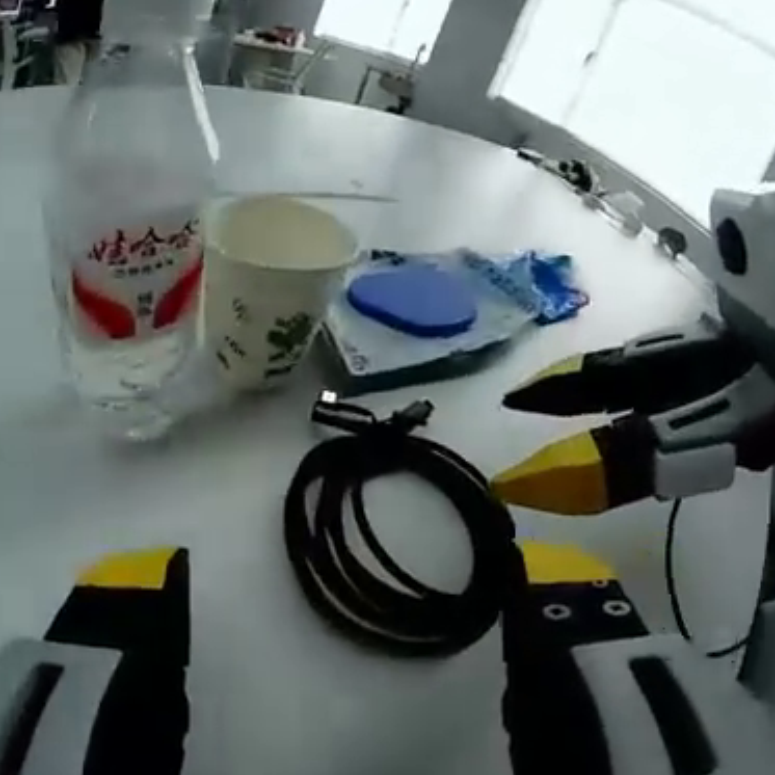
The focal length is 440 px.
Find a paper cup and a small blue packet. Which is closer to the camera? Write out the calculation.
Paper cup: at (271, 289), depth ≈ 16.8 cm
Small blue packet: at (551, 279), depth ≈ 43.9 cm
Depths: 16.8 < 43.9
Closer: paper cup
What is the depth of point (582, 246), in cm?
68.0
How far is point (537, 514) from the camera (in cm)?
21.1
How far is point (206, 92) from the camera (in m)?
0.726
